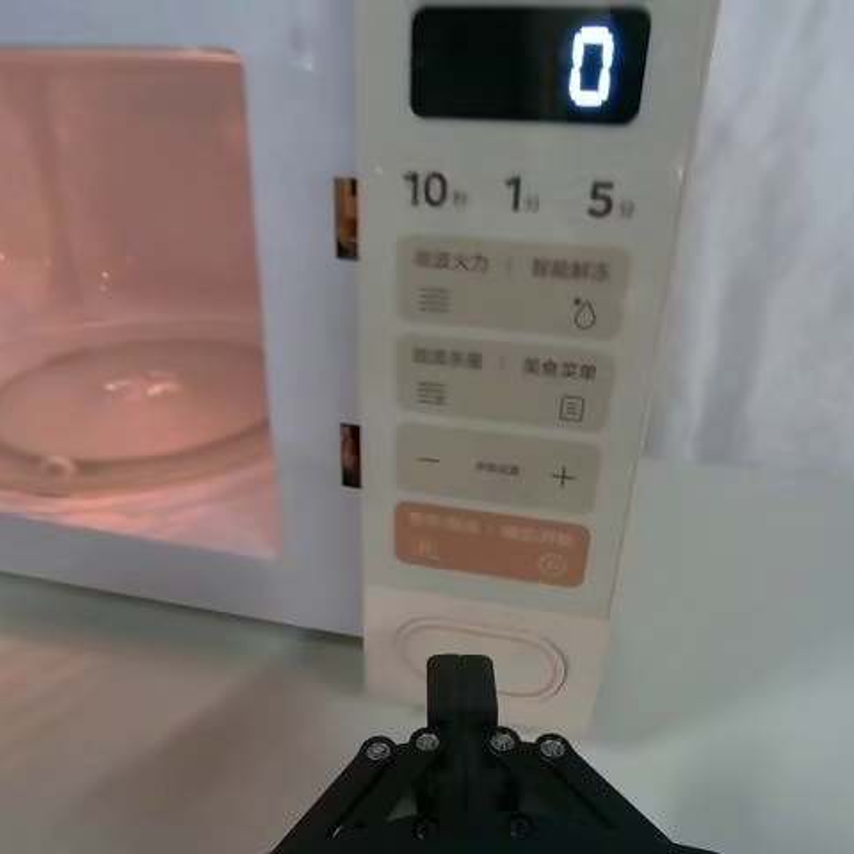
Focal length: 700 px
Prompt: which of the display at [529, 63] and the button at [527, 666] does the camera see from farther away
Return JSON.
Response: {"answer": "button"}

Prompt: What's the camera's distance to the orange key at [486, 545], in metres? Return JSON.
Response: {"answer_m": 0.212}

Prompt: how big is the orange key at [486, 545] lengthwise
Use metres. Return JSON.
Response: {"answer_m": 0.058}

